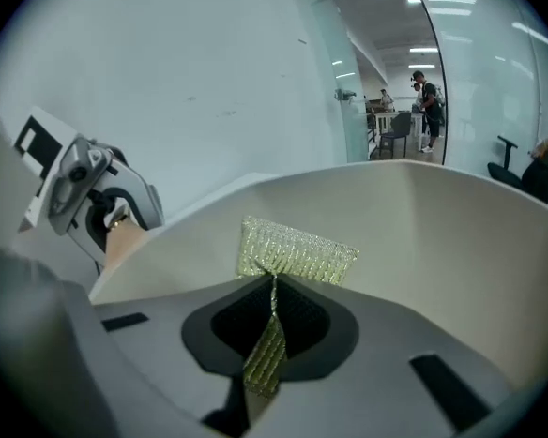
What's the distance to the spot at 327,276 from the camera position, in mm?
Approximately 112 mm
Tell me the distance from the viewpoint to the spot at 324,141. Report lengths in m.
Approximately 0.863 m
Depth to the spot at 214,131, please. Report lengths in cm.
Approximately 41.7 cm
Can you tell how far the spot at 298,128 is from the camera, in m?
Approximately 0.673 m
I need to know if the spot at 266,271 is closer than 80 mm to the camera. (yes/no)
No
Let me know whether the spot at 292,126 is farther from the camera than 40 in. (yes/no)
No
